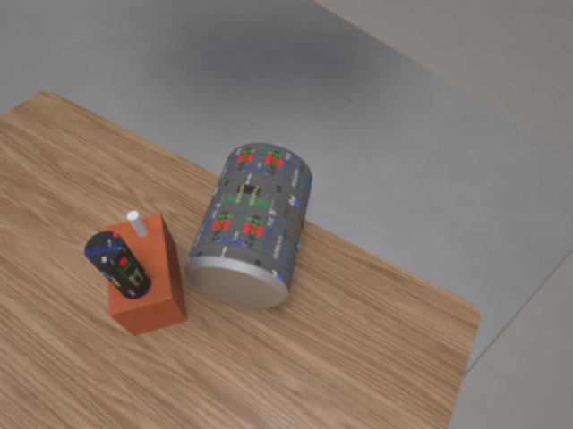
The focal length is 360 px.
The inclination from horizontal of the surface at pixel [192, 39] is 0°.
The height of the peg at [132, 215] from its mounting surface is 22 mm.
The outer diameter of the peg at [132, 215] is 7 mm.
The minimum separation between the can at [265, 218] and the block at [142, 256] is 9 mm.
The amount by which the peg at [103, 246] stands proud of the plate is 53 mm.
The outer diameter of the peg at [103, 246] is 20 mm.
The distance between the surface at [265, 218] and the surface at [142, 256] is 90 mm.
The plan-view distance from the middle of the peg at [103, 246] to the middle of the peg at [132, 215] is 40 mm.
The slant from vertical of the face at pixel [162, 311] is 0°.
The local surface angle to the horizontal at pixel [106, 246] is 0°.
